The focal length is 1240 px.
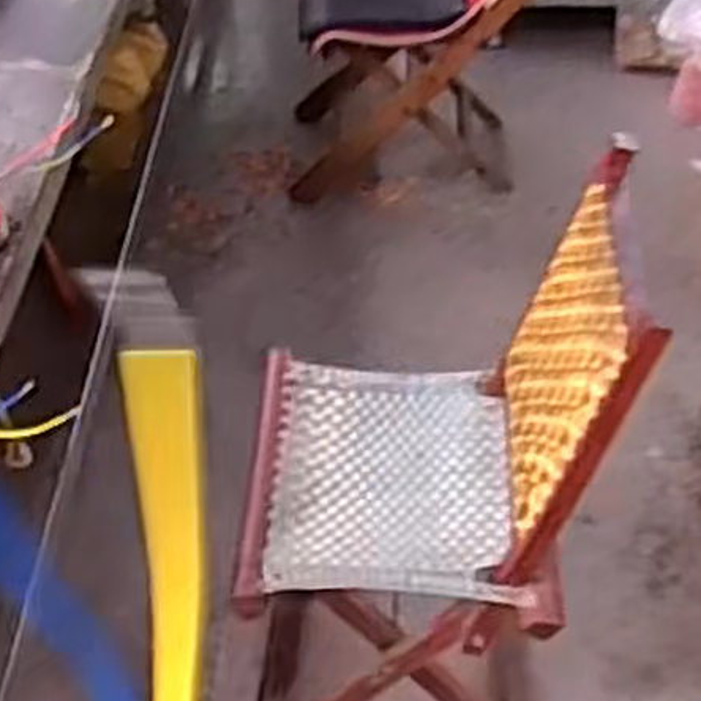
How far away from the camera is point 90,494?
5.799 feet

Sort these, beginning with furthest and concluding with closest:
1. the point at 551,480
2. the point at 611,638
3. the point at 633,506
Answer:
1. the point at 633,506
2. the point at 611,638
3. the point at 551,480

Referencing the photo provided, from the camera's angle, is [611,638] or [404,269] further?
[404,269]

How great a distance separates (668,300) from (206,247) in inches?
32.94

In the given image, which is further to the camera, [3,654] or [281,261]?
[281,261]

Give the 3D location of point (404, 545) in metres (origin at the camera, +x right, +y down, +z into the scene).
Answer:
(0.054, 0.193, 1.262)

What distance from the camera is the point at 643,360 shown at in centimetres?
100.0

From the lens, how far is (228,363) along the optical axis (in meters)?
2.04

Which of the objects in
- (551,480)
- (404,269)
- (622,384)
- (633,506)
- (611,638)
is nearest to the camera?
(622,384)

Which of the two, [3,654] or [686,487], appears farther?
[686,487]

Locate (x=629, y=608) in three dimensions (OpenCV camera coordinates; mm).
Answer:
(356, 327, 1624)

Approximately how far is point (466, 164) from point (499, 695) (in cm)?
116.2

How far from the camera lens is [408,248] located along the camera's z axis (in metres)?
2.19

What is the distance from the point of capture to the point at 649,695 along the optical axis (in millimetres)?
1539

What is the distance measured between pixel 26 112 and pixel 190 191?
716mm

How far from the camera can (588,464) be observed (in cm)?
109.2

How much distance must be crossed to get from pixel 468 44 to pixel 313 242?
1.472 feet

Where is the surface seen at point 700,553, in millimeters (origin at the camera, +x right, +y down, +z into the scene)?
(474, 272, 1714)

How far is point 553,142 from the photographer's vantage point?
2868 mm

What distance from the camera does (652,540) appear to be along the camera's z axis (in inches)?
69.03

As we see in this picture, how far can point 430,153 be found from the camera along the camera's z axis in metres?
2.38

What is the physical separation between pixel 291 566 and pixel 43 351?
766 mm

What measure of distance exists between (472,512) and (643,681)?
42.0 cm
